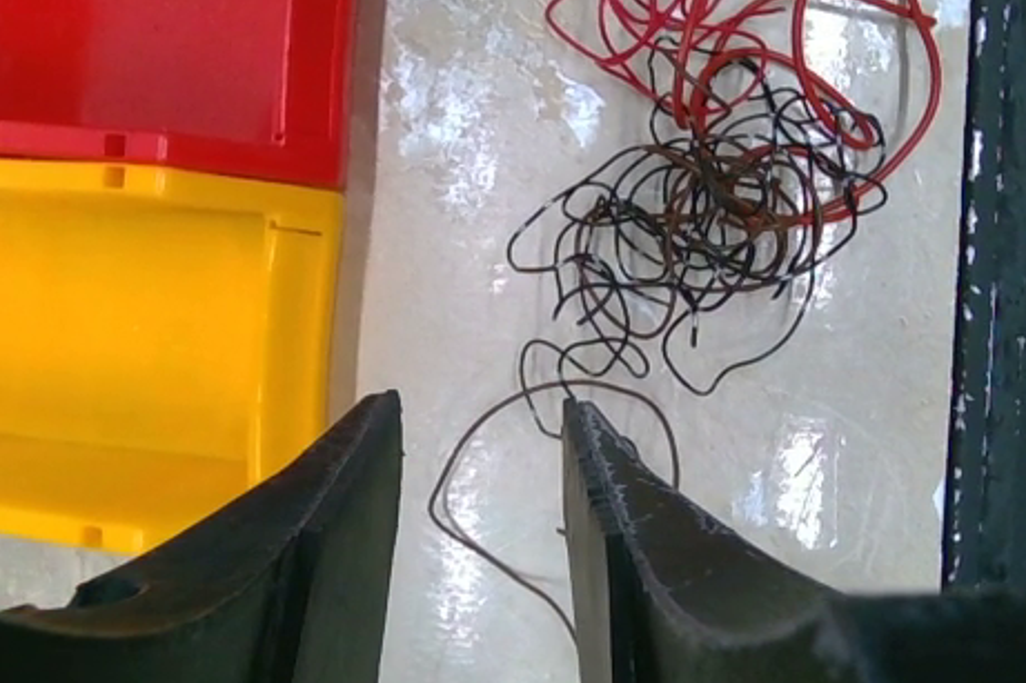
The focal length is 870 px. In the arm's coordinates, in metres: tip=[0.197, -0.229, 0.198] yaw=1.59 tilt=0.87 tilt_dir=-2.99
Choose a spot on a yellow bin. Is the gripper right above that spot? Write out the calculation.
Yellow bin: pixel (70, 352)
Where the gripper would land: (575, 344)
Offset right in the image ≈ -0.205 m
Offset up in the image ≈ -0.006 m
Image right, in the arm's axes = (cos(yaw), sin(yaw)) = (cos(1.59), sin(1.59)) = (-0.019, 1.000)
Image up, in the arm's axes = (-sin(yaw), cos(yaw)) = (-1.000, -0.019)
Move = offset right * image right + offset up * image up = -0.205 * (-0.019, 1.000) + (-0.006) * (-1.000, -0.019) = (0.010, -0.205) m
Goal = tip + move = (0.197, -0.229) + (0.010, -0.205) = (0.207, -0.434) m
Length of the move = sqrt(0.010^2 + (-0.205)^2) = 0.205 m
Lined up (within 0.02 m)? 0.205 >= 0.02, so no
